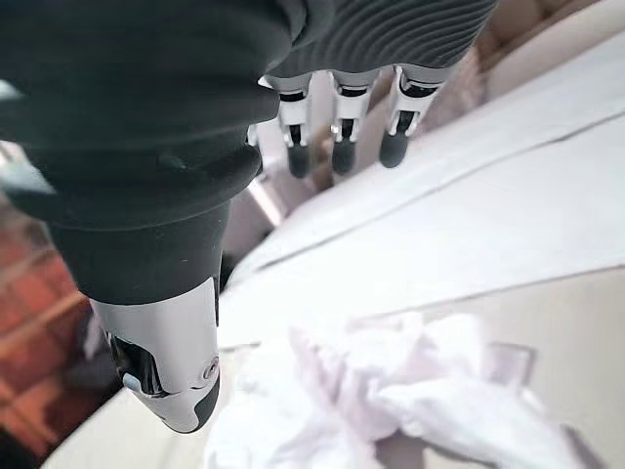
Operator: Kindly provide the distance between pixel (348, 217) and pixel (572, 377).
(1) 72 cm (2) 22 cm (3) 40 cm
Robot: 1
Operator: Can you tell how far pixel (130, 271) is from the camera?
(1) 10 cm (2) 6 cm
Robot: 2
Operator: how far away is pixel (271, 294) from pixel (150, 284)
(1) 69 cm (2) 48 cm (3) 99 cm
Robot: 1
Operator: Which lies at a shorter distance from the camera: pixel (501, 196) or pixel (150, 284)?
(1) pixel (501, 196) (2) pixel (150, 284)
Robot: 2
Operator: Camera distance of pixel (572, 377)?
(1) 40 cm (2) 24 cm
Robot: 2
